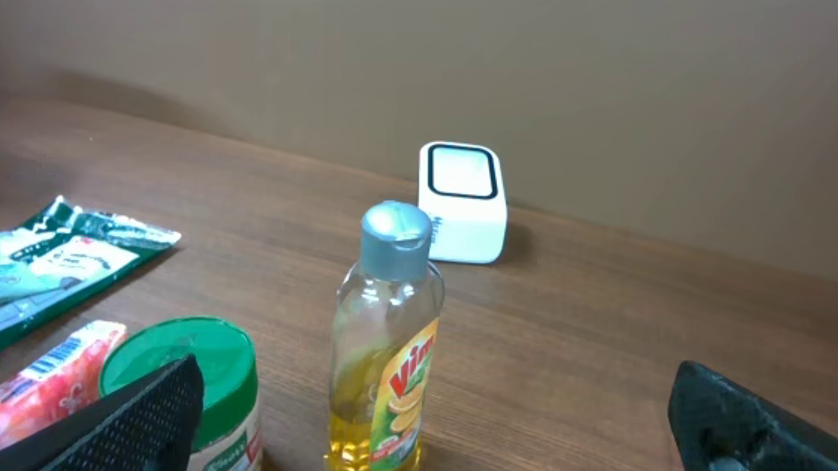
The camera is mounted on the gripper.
Operator: Left/right offset of the small barcode located at (47, 364) with respect to the end effector? (Unit: cm) Use signs: + is right.
Robot: -20.2
Operator: distance from camera to the bottle located at (389, 298)? (Unit: cm)
Robot: 21.0
Operator: Camera-to-small barcode located at (47, 364) range? (Unit: cm)
Robot: 24.8
